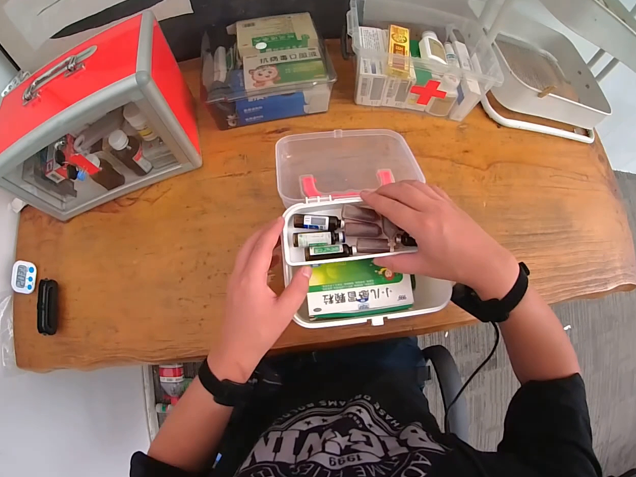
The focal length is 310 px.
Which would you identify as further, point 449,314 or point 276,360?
point 276,360

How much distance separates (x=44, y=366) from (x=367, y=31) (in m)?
0.953

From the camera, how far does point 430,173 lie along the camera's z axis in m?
0.544

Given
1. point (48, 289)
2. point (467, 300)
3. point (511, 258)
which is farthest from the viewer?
point (48, 289)

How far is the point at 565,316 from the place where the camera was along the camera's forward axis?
4.081 feet

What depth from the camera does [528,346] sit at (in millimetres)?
294

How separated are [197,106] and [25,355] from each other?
66.4cm

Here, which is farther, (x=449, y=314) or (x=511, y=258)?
(x=449, y=314)

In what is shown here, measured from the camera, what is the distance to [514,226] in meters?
0.525

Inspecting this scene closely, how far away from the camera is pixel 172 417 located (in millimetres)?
315

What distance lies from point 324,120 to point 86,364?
0.645 meters

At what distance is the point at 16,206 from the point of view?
0.483 m

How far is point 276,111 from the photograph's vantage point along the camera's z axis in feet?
1.736

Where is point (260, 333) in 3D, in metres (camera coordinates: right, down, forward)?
(-0.062, 0.104, 0.328)

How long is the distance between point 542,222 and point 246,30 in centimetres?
70.2

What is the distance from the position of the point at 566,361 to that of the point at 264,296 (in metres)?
0.387

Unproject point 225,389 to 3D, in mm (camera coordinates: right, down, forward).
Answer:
(-105, 175, 322)

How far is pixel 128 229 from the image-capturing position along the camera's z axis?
49.7 cm

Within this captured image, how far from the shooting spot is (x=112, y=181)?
48.7 cm

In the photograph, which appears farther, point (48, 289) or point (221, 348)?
point (48, 289)

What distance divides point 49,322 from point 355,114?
72.4cm

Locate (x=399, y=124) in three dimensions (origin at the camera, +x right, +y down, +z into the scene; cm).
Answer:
(16.1, -22.2, 56.6)

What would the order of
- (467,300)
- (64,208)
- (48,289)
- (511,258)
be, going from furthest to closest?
(64,208)
(48,289)
(467,300)
(511,258)
